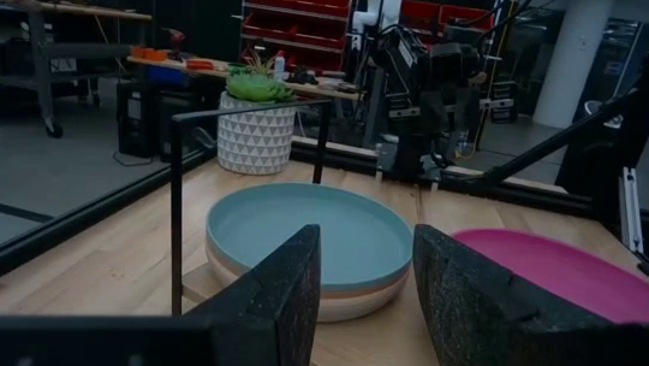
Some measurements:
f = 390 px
The spot at column 132, row 13 appears at a camera distance of three hundred fifty centimetres.
Between the spot at column 252, row 281 and the spot at column 547, row 211, the one more in the foreground is the spot at column 252, row 281.
Ranking the spot at column 625, row 165 and the spot at column 537, row 307 by depth, the farther comes out as the spot at column 625, row 165.
The 3D distance between the spot at column 537, row 307 and the spot at column 132, row 13 comes to four hundred fifteen centimetres.
